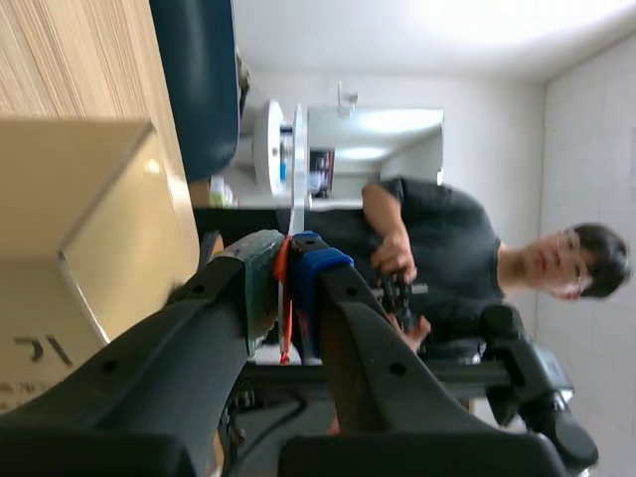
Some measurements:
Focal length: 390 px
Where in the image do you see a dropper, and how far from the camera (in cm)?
No dropper in this image.
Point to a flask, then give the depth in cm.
No flask in view.
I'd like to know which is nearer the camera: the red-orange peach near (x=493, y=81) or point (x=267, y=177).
Red-orange peach not visible.
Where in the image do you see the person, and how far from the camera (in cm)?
(x=447, y=258), 105 cm
